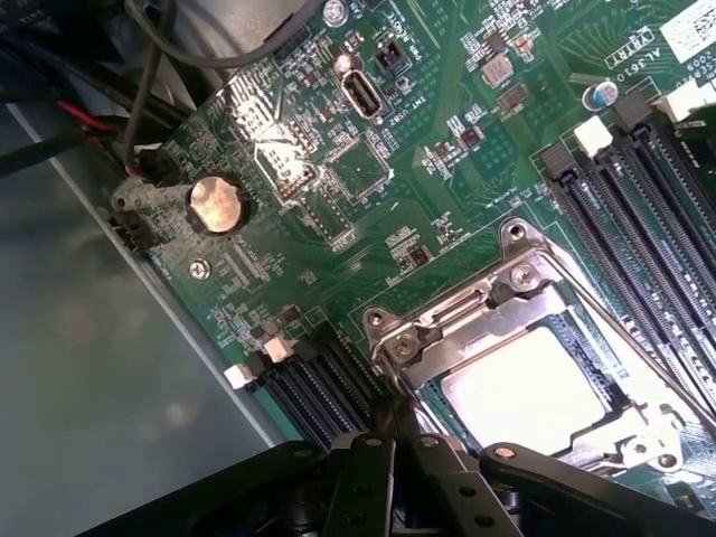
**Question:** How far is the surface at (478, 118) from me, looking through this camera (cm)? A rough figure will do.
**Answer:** Roughly 14 centimetres from the viewpoint.

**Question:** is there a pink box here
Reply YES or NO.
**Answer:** NO

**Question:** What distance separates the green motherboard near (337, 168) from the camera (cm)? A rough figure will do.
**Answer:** Somewhere near 15 centimetres.

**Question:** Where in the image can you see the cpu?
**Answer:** (537, 392)

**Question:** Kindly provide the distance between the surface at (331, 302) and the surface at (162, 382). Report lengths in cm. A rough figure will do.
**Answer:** Around 7 centimetres.

